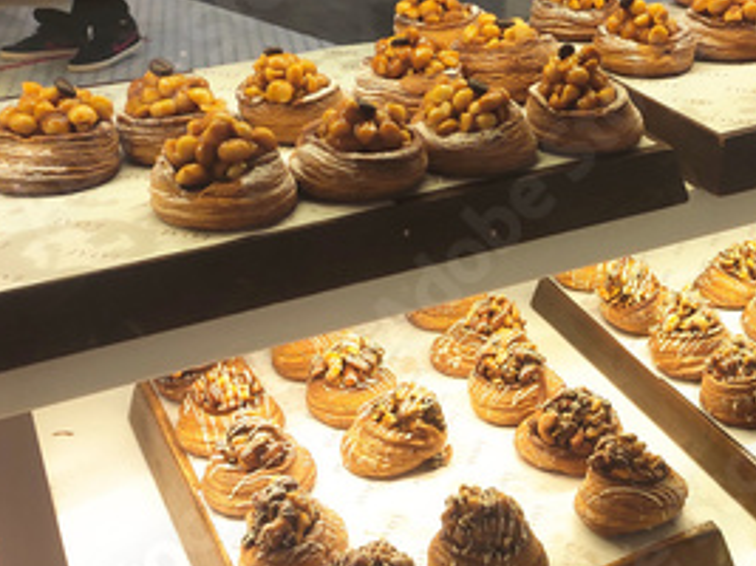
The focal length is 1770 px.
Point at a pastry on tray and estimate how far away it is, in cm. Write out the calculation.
Location: (222, 176)
Edge pixels: (151, 176), (293, 179)
Size in the image = √((293 − 151)² + (179 − 176)²) = 142 px
Real size ≈ 8.8 cm
Distance from the camera = focal length × real size ÷ size in the image = 1770 × 8.8 ÷ 142 = 109.7 cm
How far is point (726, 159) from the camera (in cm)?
124.4
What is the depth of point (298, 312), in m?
1.106
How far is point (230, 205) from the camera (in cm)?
108.6
